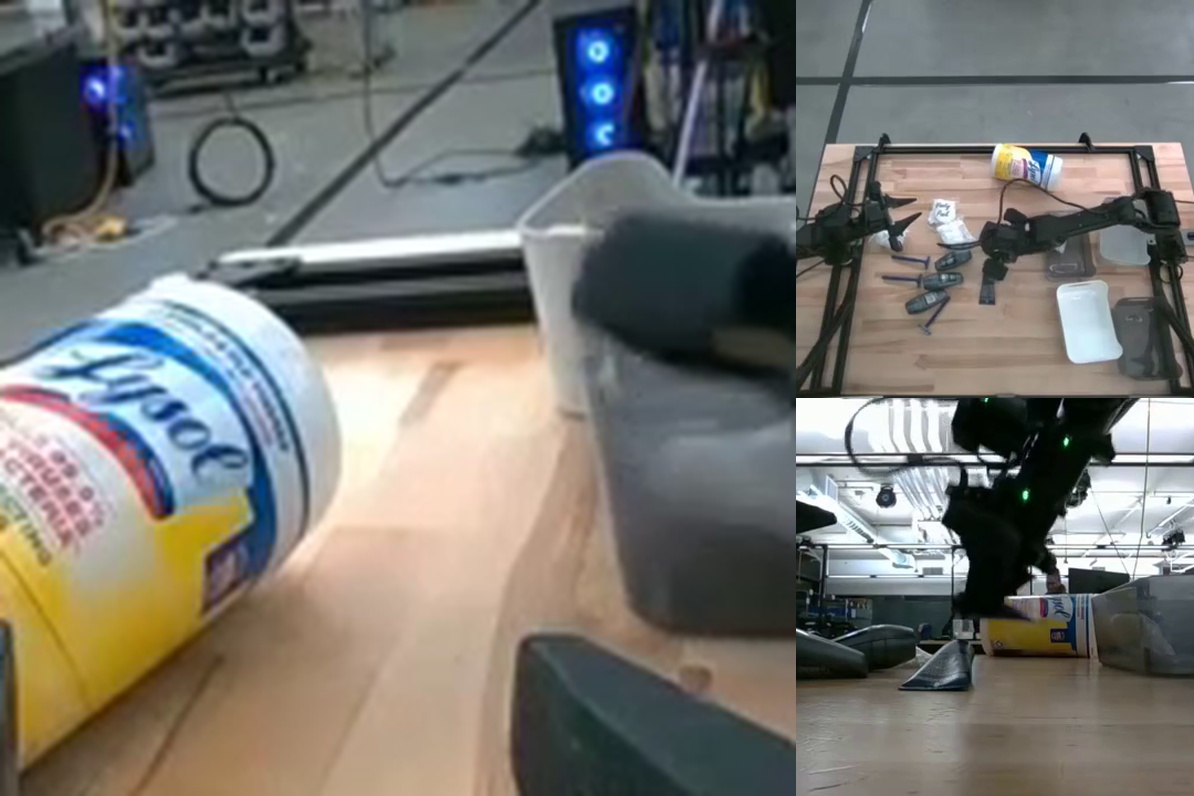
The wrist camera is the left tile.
I need the depth offset of pixel (424, 446) relative to pixel (554, 554), please. A rough figure will do. Reply in plain English. That's about 10 centimeters.
How far is the yellow-and-white canister located at (1, 508) from me, looking through this camera? A rough figure will do. Reply in plain English. Around 41 centimeters.
depth check: pixel (301, 325) vs pixel (527, 484), which is farther
Reply in plain English. Pixel (301, 325), I'd say.
I want the depth gap: how far behind pixel (63, 648) is pixel (573, 344)? A rough figure will do. Reply in plain English. My estimate is 23 centimeters.
